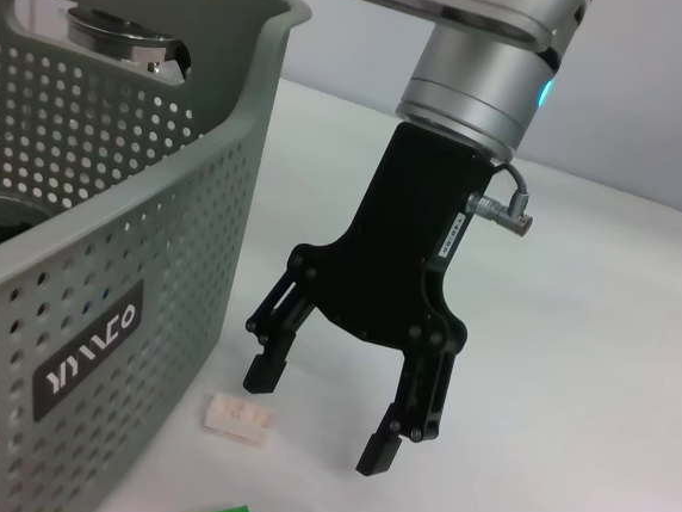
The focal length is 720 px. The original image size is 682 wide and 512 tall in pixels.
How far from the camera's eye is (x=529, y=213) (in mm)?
694

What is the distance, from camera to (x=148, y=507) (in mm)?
309

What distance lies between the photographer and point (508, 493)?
14.53 inches

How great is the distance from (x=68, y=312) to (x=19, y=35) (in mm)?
253

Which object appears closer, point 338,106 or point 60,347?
point 60,347

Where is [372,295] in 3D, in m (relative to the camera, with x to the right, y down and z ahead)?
(0.013, 0.017, 0.309)

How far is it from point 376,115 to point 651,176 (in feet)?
1.016

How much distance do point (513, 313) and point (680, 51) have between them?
39.7 cm

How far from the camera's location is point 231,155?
299 mm

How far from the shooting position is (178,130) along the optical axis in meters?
0.397

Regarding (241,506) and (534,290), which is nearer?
(241,506)

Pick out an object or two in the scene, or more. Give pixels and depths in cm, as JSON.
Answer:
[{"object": "cream block", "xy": [239, 418], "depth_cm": 35.2}]

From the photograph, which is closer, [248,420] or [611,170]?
[248,420]

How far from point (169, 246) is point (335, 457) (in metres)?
0.152

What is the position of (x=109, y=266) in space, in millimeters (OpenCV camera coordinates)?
(-72, 3, 227)

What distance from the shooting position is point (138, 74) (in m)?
0.393

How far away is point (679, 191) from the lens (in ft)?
2.624

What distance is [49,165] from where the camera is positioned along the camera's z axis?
0.429m
